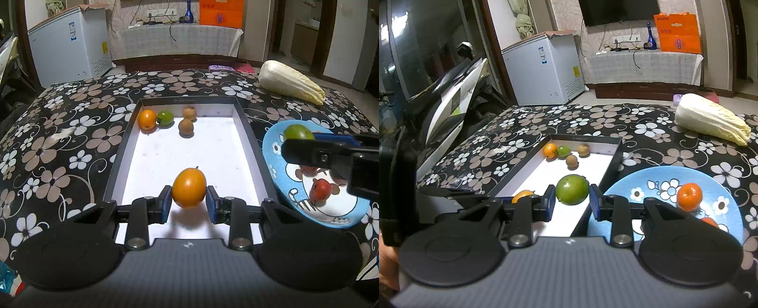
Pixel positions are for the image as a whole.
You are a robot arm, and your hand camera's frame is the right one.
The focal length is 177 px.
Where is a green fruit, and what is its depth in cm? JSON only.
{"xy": [572, 192], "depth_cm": 13.7}
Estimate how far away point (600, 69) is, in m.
1.756
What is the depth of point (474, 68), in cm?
109.1
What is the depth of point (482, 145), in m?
0.566
